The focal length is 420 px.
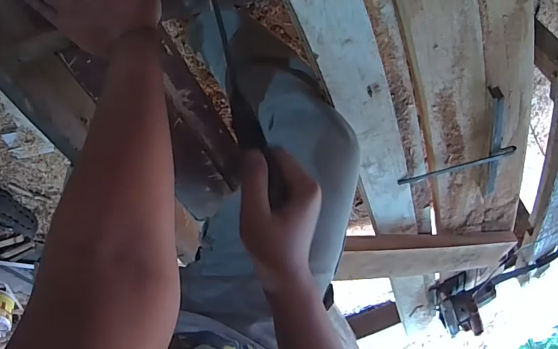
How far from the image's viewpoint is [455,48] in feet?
1.866

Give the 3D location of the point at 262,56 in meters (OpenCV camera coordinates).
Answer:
(-0.027, -0.213, 0.738)

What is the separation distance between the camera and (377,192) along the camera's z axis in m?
0.775

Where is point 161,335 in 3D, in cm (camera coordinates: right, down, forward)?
(-6.5, 9.4, 22.2)

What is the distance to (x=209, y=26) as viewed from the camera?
2.709 ft

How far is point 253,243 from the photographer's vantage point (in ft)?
1.206

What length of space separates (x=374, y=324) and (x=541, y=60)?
1.025 meters

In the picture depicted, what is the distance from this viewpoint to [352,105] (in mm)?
611

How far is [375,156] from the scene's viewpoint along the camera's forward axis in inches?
27.50

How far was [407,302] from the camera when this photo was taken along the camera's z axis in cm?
121.8

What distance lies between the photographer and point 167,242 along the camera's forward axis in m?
0.260

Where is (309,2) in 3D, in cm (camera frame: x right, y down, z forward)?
(4.1, -20.8, 48.0)

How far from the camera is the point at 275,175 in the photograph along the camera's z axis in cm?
37.1
